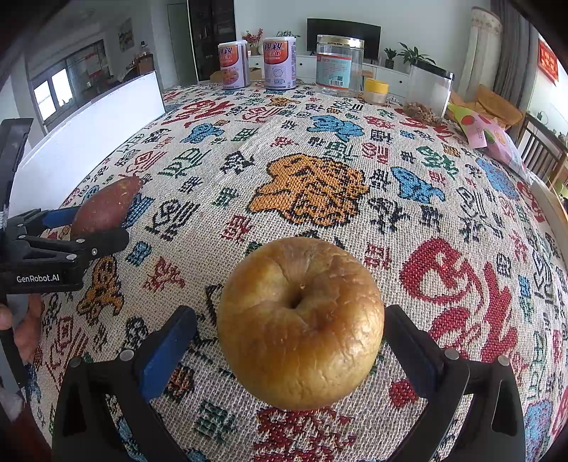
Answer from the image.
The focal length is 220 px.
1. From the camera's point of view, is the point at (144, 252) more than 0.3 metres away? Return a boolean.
false
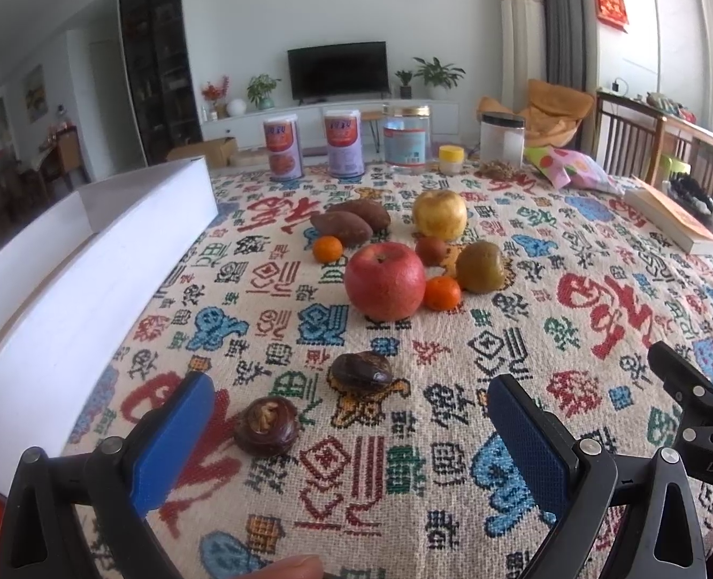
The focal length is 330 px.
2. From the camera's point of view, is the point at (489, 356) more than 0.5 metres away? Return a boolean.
false
